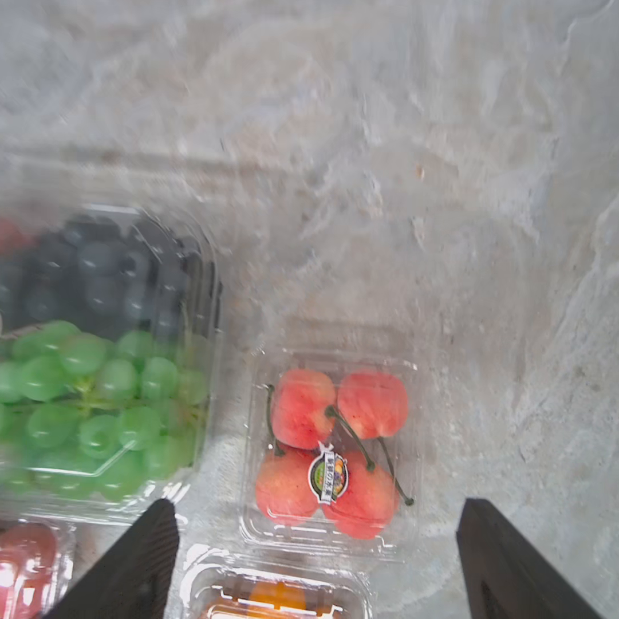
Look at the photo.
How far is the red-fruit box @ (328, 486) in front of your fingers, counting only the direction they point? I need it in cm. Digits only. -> 8.1
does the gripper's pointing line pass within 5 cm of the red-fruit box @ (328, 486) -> nope
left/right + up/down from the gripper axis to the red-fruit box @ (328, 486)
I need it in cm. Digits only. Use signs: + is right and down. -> (0.5, 9.0)
